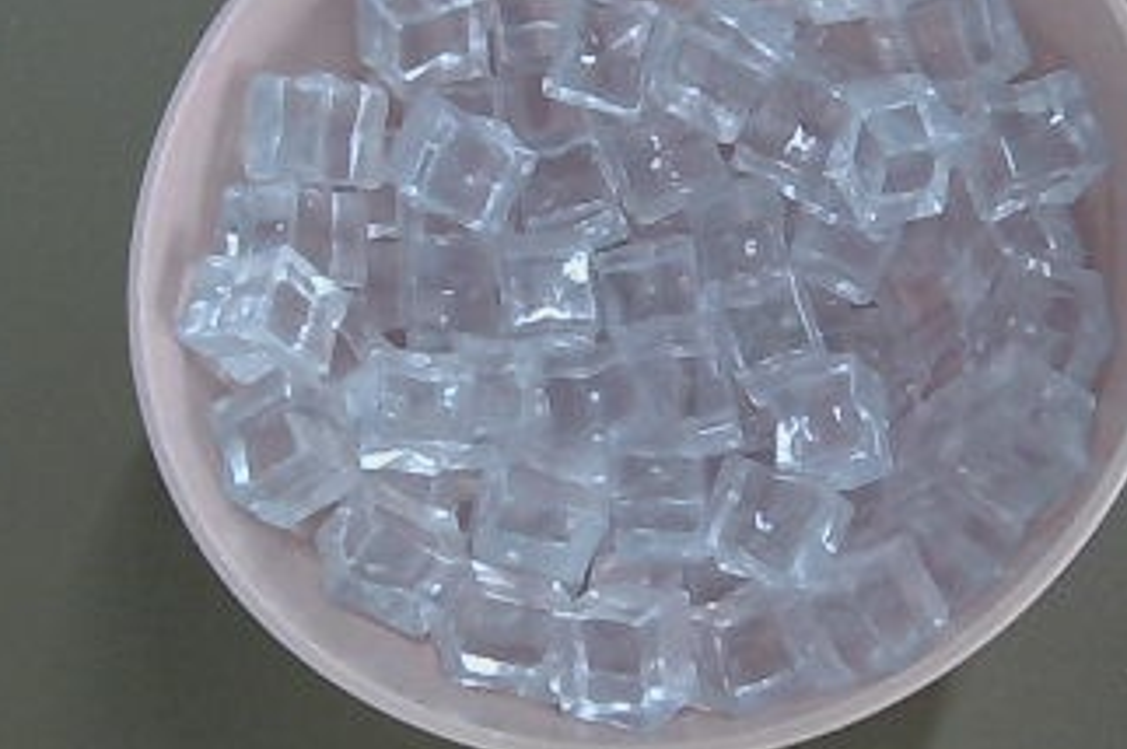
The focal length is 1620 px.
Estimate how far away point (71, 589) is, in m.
0.399
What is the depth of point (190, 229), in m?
0.325
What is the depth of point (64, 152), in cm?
43.5
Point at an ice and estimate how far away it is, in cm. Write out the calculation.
Location: (421, 8)
Opposite edges: (359, 37), (492, 6)
Span in the image = √((492 - 359)² + (37 - 6)²) = 137 px
True span ≈ 3.0 cm
Depth = focal length · true span / span in the image = 1620 · 3.0 / 137 = 35.5 cm
